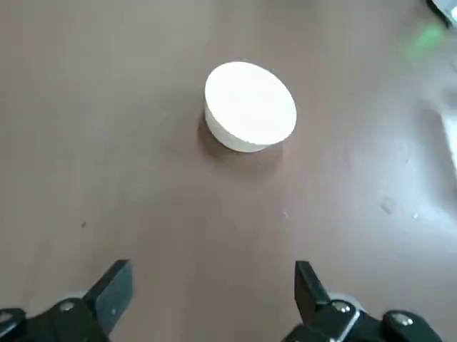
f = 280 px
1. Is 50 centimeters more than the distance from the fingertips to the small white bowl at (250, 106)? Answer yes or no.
Yes.
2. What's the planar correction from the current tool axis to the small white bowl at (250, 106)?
3.2 centimeters right, 11.5 centimeters up.
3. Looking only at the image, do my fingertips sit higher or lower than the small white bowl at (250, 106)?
Lower.
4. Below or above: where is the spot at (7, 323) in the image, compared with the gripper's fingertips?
Below.
